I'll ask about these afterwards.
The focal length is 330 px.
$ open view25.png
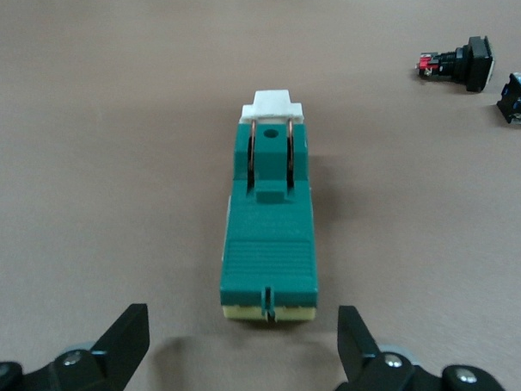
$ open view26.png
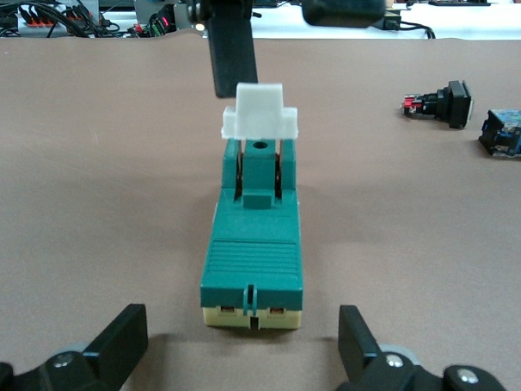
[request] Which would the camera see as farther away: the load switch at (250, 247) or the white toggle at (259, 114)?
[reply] Farther: the white toggle
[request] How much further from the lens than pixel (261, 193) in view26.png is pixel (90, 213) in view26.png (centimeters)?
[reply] Looks like 4.7 cm.
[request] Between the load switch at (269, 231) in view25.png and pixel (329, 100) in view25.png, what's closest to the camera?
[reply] It looks like the load switch at (269, 231) in view25.png is nearer.
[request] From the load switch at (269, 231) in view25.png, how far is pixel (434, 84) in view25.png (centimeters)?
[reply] Roughly 26.8 cm in a straight line.
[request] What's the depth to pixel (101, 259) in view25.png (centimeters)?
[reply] Maybe 19.2 cm.
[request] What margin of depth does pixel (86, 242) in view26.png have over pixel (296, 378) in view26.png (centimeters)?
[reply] Estimated 6.5 cm.
